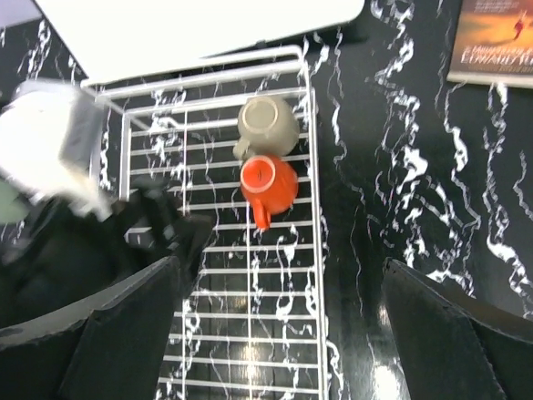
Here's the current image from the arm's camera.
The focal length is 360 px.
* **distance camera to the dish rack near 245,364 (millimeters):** 450
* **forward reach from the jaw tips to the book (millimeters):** 341
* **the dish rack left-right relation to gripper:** left
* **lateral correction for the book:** right
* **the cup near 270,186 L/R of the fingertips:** left
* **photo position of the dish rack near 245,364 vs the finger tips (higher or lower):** lower
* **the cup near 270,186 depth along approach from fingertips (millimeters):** 184
